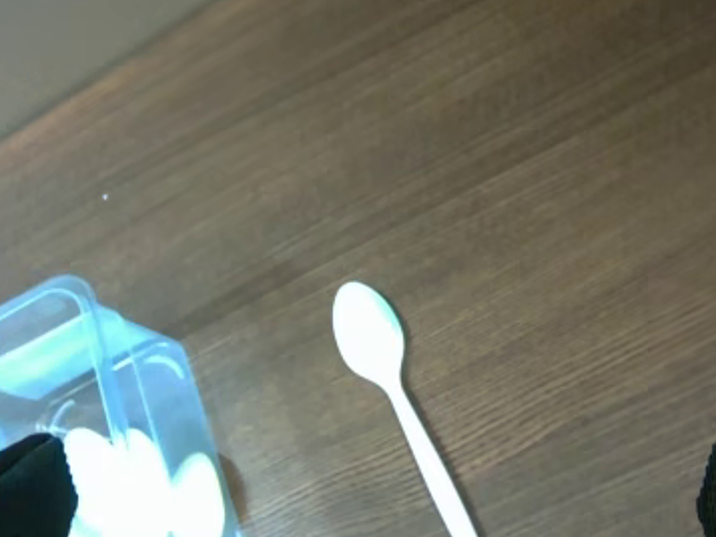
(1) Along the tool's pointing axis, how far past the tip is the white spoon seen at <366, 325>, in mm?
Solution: 243 millimeters
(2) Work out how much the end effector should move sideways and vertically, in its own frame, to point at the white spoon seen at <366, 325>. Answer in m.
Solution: 0.013 meters left, 0.131 meters down
